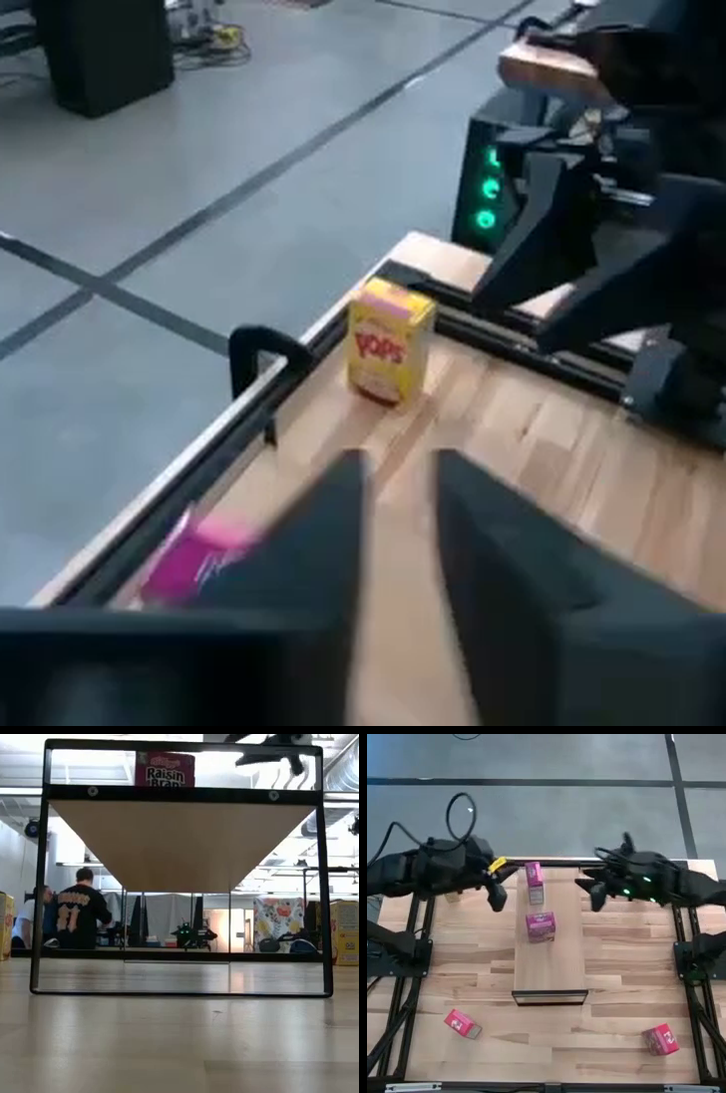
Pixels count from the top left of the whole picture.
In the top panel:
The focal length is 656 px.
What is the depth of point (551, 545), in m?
0.072
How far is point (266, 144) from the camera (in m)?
3.248
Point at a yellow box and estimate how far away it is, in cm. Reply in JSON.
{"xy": [390, 343], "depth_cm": 63.7}
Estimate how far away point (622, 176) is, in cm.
28.0
